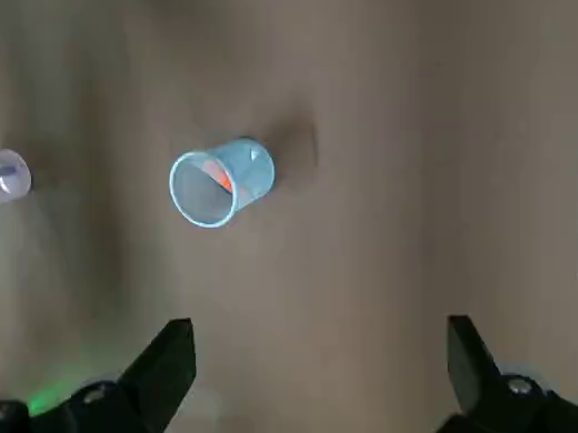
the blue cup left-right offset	Left 162 millimeters.
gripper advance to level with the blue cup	391 millimeters.
